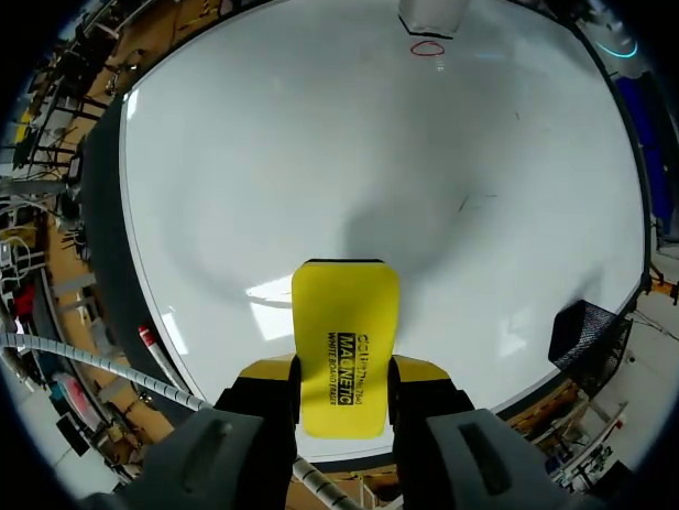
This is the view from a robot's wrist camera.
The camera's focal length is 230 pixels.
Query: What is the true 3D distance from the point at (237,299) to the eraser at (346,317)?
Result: 5.4 inches
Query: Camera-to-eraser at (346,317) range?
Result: 3.7 inches
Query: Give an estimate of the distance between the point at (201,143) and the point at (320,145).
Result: 4.7 inches
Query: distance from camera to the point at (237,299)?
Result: 7.6 inches
